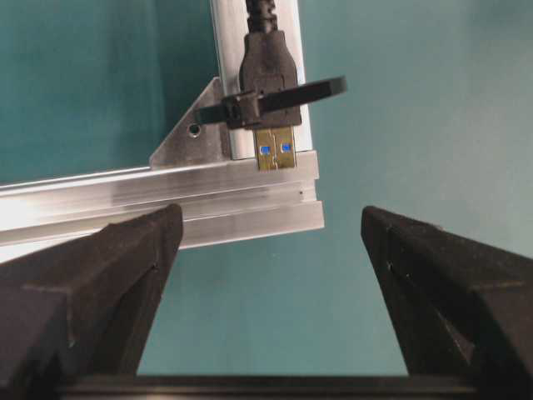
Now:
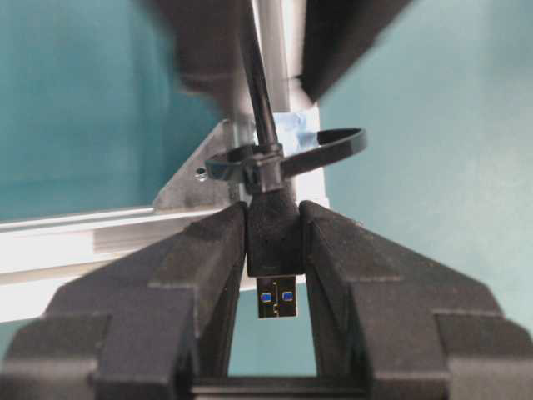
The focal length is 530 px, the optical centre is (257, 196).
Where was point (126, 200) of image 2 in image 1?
[124, 159]
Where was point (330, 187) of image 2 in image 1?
[319, 145]
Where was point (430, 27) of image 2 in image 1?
out of view
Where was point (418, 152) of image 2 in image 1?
[404, 109]
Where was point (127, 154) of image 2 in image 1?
[125, 115]
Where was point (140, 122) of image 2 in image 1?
[136, 84]
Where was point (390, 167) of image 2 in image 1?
[377, 125]
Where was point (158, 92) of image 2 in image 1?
[153, 55]
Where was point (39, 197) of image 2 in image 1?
[42, 157]
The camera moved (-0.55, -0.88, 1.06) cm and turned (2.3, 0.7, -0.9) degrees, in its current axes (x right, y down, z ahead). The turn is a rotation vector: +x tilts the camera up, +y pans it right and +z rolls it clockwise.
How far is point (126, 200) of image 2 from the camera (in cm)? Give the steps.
Match in image 1: (124, 159)
Lens distortion: small
With the camera's turn undone = (124, 159) rotated by (-2.3, -0.7, 0.9) degrees = (118, 178)
Disparity in y = 178 - 200 = -22 px
Pixels from centre = 178 - 196 = -18 px
Depth = (focal length * move down - pixels from centre * move ahead) / disparity = (530 * (-0.88) - (-18) * 1.06) / (-22) = (-466.4 - (-19.08)) / (-22) = -447.32 / (-22) = 20.3 cm
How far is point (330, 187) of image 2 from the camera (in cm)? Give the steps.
Match in image 1: (319, 145)
Lens distortion: small
With the camera's turn undone = (319, 145) rotated by (-2.3, -0.7, 0.9) degrees = (313, 167)
Disparity in y = 167 - 187 = -20 px
Pixels from centre = 167 - 196 = -29 px
Depth = (focal length * move down - pixels from centre * move ahead) / disparity = (530 * (-0.88) - (-29) * 1.06) / (-20) = (-466.4 - (-30.74)) / (-20) = -435.66 / (-20) = 21.8 cm
